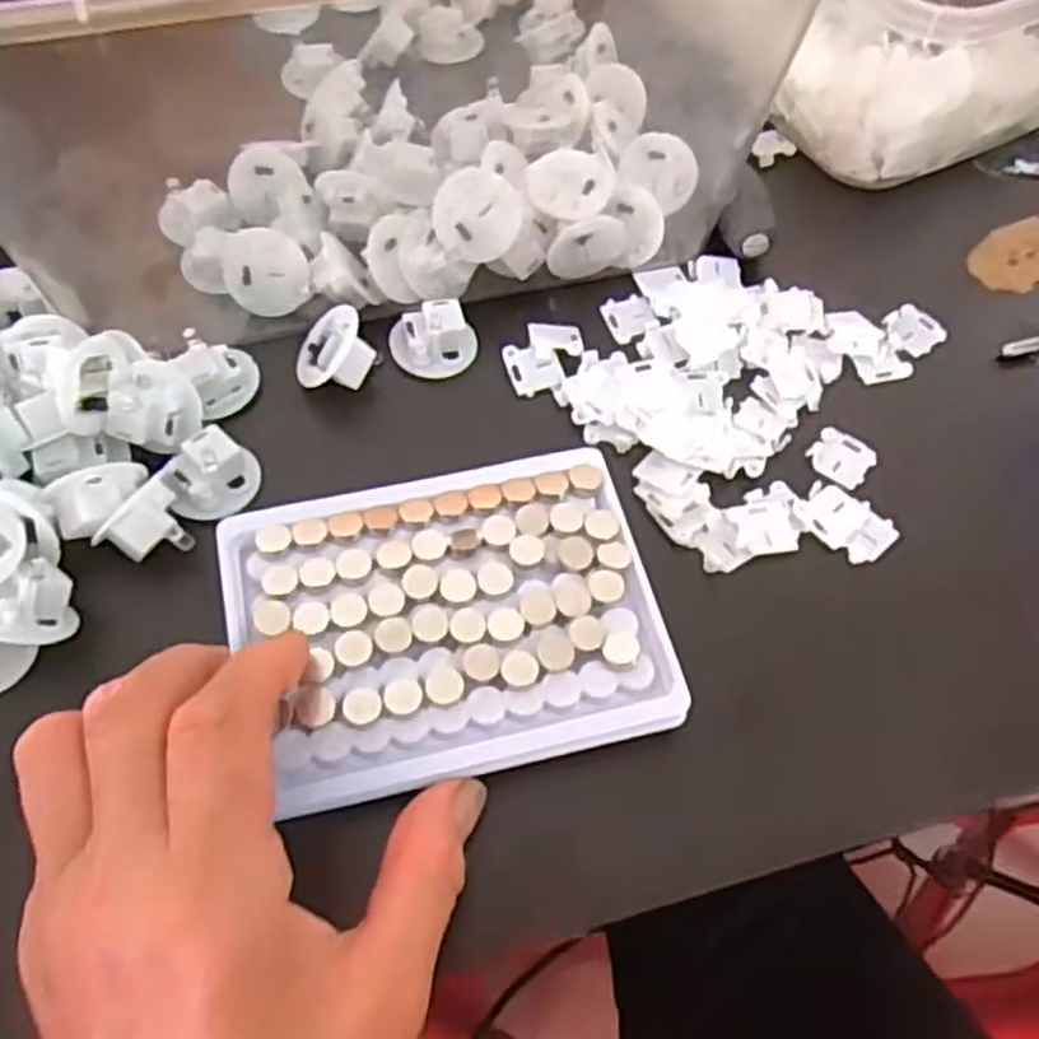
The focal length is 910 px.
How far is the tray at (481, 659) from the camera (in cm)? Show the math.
Edge pixels: (230, 647), (638, 551)
Real size ~ 13.1 cm
Size in pixels = sqrt((638 - 230)**2 + (647 - 551)**2) = 419 px
Distance = focal length * real size / size in pixels = 910 * 13.1 / 419 = 28.5 cm
